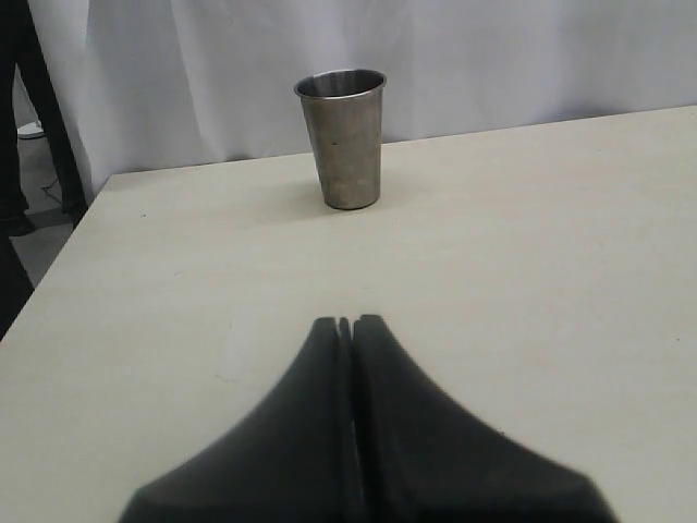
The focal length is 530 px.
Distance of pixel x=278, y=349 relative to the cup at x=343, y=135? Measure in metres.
~0.209 m

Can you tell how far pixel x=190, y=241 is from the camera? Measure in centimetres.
~50.6 cm

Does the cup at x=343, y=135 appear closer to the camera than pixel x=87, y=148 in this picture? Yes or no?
yes

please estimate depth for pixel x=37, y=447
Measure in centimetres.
~32.1 cm

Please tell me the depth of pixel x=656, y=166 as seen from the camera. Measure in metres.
~0.563 m

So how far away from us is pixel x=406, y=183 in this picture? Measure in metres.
~0.573 m

